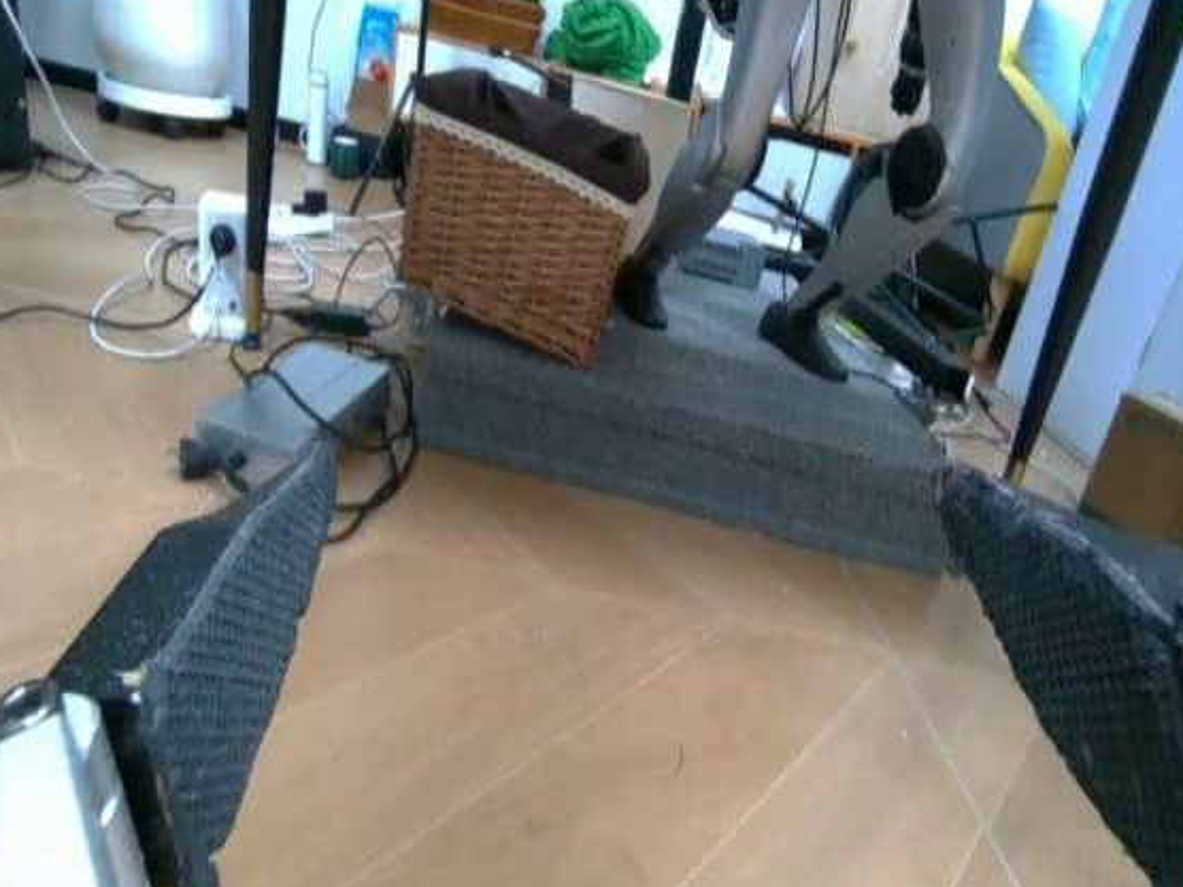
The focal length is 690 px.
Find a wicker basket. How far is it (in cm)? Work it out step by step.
Pixel: (511, 241)
Edges: (410, 193), (611, 286)
Size in the image = sqrt((611 - 410)^2 + (286 - 193)^2) = 221 px
True size: about 28.5 cm
Distance from the camera = focal length * true size / size in the image = 690 * 28.5 / 221 = 89.0 cm
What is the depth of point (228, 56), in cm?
225.2
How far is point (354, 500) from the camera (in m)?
0.812
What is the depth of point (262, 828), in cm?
48.5
